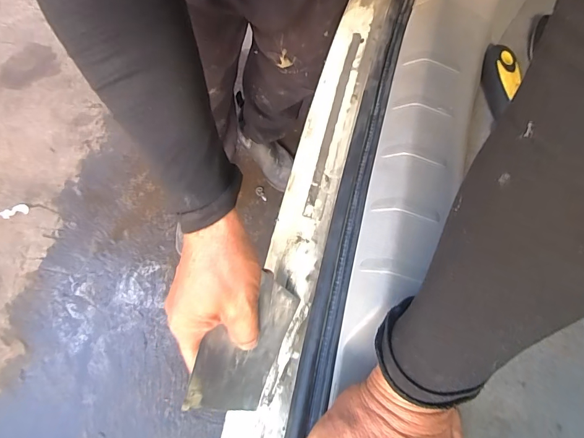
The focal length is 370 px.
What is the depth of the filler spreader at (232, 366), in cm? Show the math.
Edges: (268, 270), (211, 409)
True size ~ 12.6 cm
Apparent size = sqrt((268 - 211)**2 + (409 - 270)**2) = 150 px
Distance from the camera = focal length * true size / apparent size = 370 * 12.6 / 150 = 31.1 cm
